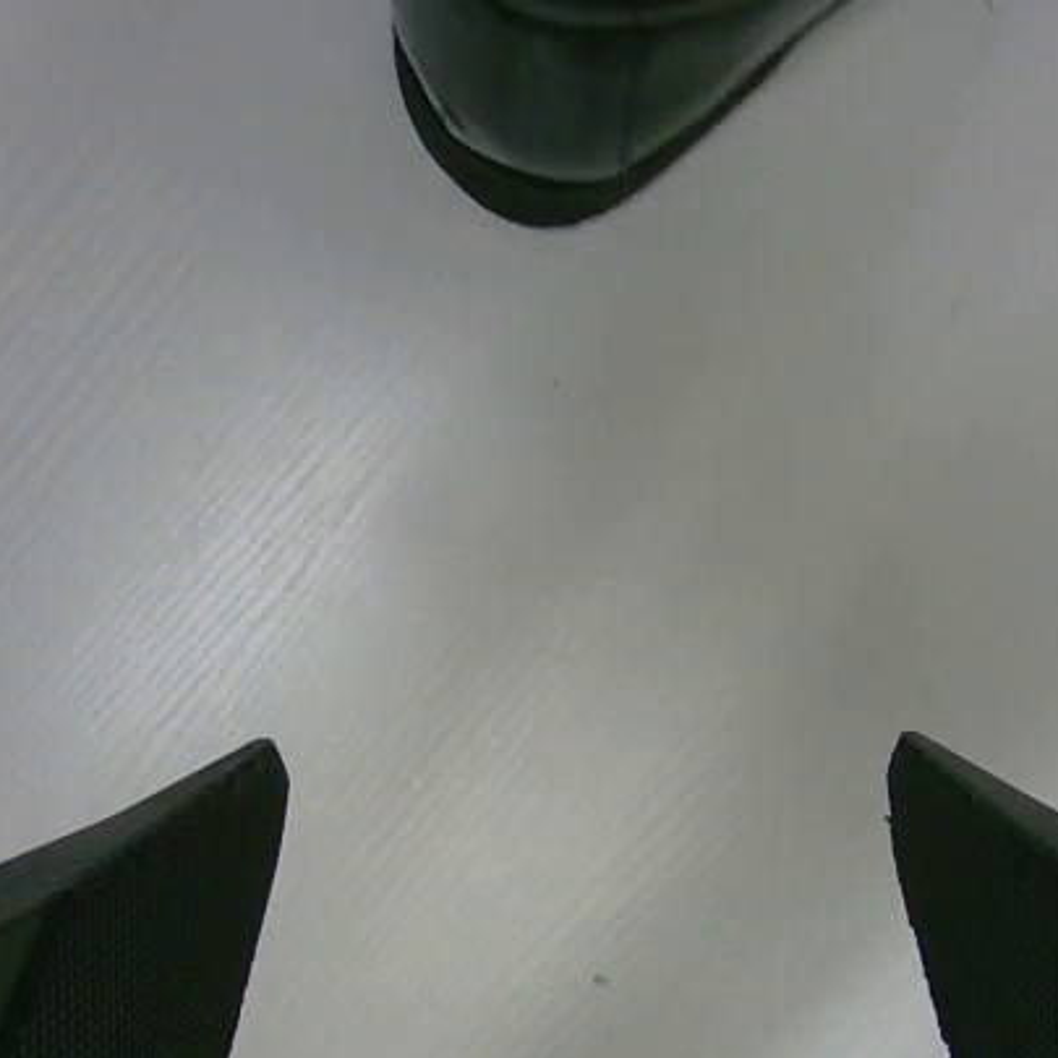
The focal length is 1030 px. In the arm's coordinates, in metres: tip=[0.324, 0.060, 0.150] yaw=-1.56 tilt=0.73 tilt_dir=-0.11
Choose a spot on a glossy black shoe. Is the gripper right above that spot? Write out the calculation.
Glossy black shoe: at (555, 105)
Spot straight below the gripper: (532, 623)
Gap right in the image ≈ 0.002 m
Gap up in the image ≈ 0.112 m
Image right, in the arm's axes = (cos(yaw), sin(yaw)) = (cos(-1.56), sin(-1.56)) = (0.011, -1.000)
Image up, in the arm's axes = (-sin(yaw), cos(yaw)) = (1.000, 0.011)
Move = gap right × image right + gap up × image up = 0.002 × (0.011, -1.000) + 0.112 × (1.000, 0.011) = (0.112, -0.001) m
Goal = tip + move = (0.324, 0.060) + (0.112, -0.001) = (0.436, 0.059) m
Distance to move = √(0.112² + (-0.001)²) = 0.112 m
Lined up (within 0.02 m)? 0.112 ≥ 0.02, so no
